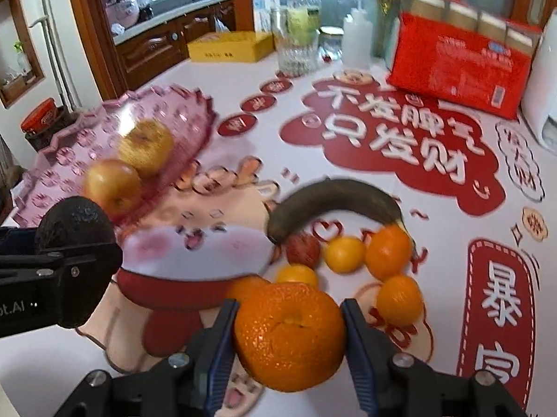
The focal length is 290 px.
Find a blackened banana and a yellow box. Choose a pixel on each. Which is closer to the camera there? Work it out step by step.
Blackened banana: at (310, 201), depth ~ 26.6 cm
Yellow box: at (238, 46), depth ~ 51.5 cm
Compare the depths: 26.6 < 51.5
Closer: blackened banana
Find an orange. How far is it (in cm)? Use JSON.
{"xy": [289, 328], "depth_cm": 9.1}
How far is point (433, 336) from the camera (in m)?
0.209
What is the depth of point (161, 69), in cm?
127.9
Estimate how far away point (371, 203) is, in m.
0.265
